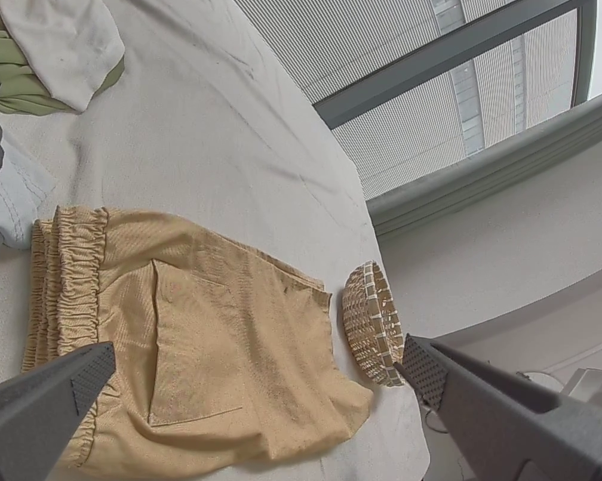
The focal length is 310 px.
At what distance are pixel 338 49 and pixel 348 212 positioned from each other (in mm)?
757

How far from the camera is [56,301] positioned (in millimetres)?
144

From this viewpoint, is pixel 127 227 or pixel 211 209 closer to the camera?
pixel 127 227

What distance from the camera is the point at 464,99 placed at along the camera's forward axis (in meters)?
1.456

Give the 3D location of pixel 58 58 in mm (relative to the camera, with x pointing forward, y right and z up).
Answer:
(186, -207, 153)

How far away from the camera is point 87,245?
166mm

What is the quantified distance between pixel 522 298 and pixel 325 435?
191.1 cm

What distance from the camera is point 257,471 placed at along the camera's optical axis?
0.291 meters

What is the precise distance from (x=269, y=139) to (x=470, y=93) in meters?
1.372

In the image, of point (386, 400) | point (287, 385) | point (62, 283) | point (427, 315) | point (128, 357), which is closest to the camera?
point (62, 283)

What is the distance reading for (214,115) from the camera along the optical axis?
44.0 cm

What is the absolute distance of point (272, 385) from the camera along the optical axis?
33.9 cm

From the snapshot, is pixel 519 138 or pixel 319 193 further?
pixel 519 138

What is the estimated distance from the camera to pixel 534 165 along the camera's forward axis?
1777mm

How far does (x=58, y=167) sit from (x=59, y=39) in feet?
0.405

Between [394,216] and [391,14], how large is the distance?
3.992ft

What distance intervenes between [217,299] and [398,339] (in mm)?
608

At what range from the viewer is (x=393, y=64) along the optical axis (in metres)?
1.321

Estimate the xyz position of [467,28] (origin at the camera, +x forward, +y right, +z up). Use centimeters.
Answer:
(117.5, 82.9, 95.0)

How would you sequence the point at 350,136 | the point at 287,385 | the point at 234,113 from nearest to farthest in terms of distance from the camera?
the point at 287,385 → the point at 234,113 → the point at 350,136

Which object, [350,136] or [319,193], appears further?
[350,136]

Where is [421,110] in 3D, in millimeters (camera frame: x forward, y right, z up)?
(1482, 641, 647)

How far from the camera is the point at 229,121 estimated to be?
1.562ft
